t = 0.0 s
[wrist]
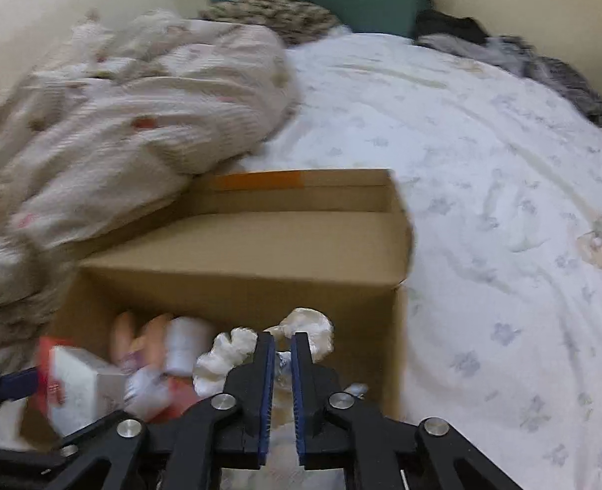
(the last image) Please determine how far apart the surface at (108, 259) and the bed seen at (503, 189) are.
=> Somewhere around 44.2 cm.
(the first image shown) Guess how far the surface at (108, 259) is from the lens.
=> Somewhere near 22.8 cm.
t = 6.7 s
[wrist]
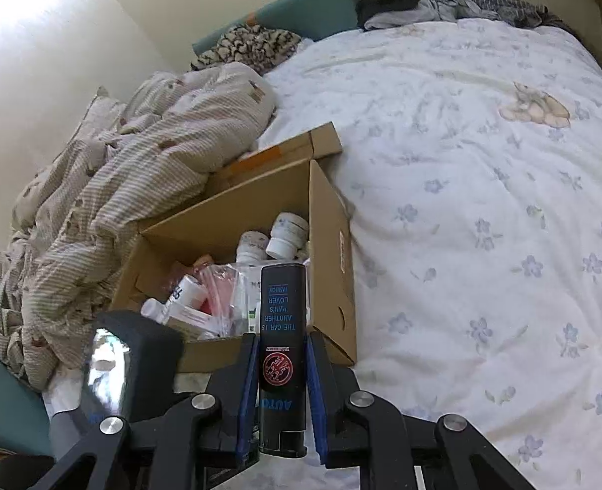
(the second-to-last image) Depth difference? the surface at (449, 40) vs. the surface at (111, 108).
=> 31.3 cm.
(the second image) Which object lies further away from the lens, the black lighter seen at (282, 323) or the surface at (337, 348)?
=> The farther one is the surface at (337, 348).
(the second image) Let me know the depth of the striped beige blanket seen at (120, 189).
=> I'd say 40.5 cm.
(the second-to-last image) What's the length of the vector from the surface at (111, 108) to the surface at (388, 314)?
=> Roughly 33.7 cm in a straight line.
